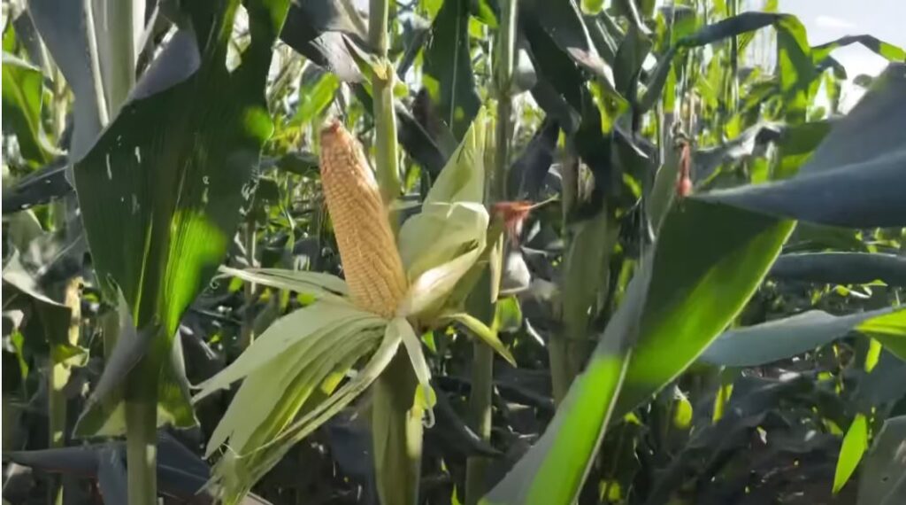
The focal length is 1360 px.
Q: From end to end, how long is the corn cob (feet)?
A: I'd say 0.6 ft.
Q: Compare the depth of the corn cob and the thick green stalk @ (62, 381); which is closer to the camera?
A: The closer one is the corn cob.
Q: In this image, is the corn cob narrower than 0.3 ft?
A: yep
